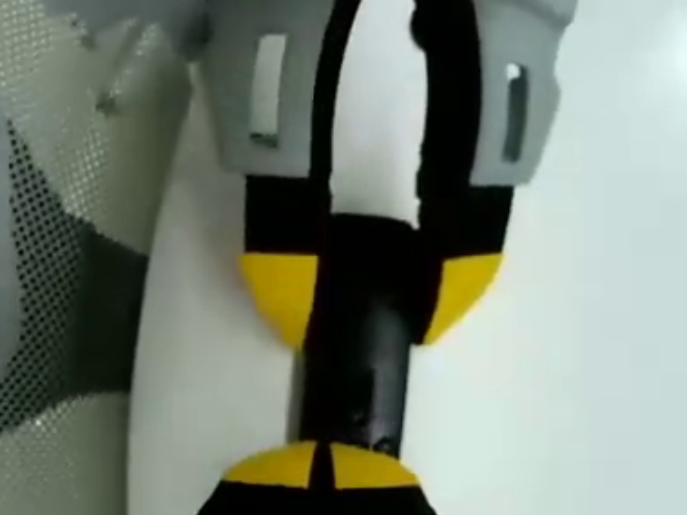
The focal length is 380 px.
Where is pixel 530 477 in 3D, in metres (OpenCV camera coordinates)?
(0.093, 0.106, 0.148)

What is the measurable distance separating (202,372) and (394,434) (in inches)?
2.99

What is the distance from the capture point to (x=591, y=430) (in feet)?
0.520

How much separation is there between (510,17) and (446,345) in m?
0.125

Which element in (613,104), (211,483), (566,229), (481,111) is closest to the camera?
(481,111)

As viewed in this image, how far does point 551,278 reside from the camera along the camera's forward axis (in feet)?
0.560

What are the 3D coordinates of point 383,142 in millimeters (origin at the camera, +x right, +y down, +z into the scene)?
(19, -52, 169)

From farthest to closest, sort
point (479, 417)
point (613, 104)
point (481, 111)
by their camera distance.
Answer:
point (613, 104) > point (479, 417) > point (481, 111)

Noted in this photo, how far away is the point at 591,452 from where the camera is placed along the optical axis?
0.156 m

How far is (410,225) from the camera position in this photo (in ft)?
0.487

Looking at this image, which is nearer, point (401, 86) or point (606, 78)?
point (401, 86)

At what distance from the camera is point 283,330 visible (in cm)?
12.7

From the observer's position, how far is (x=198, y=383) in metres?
0.134

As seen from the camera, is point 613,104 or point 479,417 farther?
point 613,104

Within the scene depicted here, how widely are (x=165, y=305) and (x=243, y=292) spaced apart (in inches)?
1.25

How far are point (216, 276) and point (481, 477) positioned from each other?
0.145 meters

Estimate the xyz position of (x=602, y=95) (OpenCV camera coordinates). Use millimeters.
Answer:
(188, -115, 211)

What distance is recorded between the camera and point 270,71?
168 millimetres

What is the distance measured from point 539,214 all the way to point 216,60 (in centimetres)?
16.5

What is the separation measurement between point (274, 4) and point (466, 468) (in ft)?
0.590

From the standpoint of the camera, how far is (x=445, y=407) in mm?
149

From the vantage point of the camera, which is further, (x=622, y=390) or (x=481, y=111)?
(x=622, y=390)

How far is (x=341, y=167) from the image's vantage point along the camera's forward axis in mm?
163
